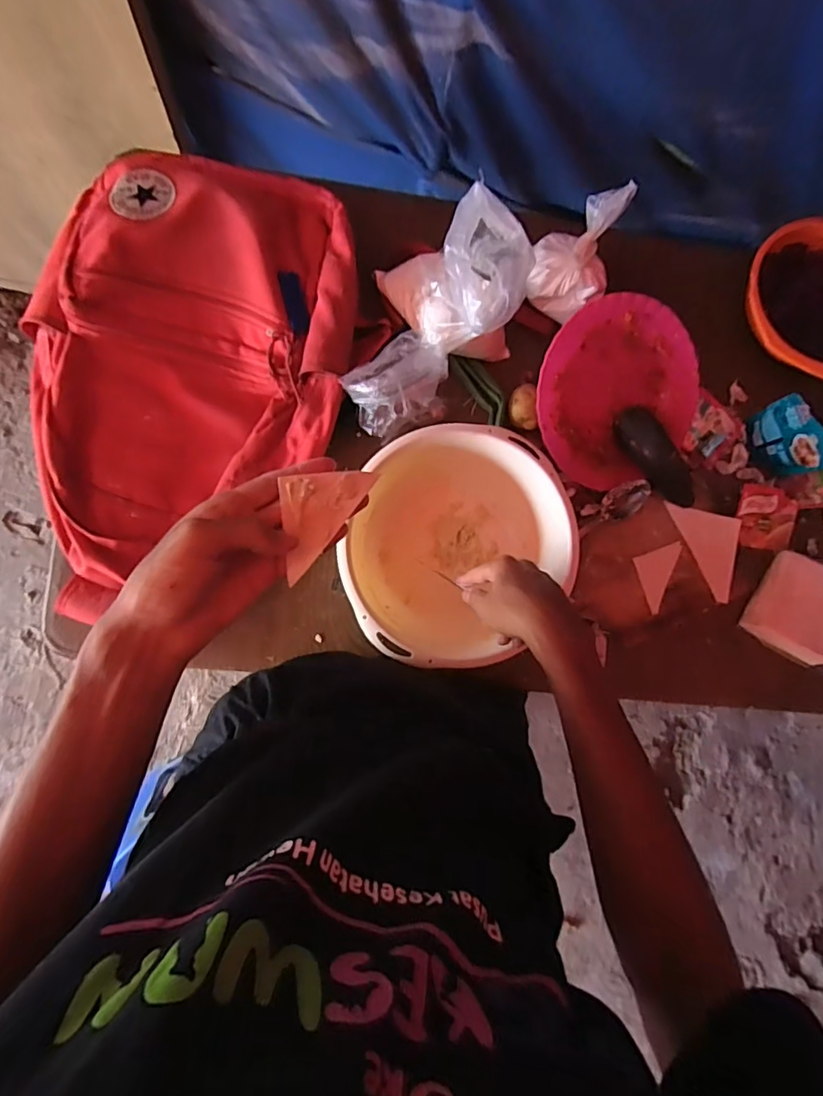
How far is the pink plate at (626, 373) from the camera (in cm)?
65.2
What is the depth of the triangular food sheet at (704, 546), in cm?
67.1
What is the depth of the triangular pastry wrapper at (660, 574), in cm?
66.6
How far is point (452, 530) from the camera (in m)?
0.547
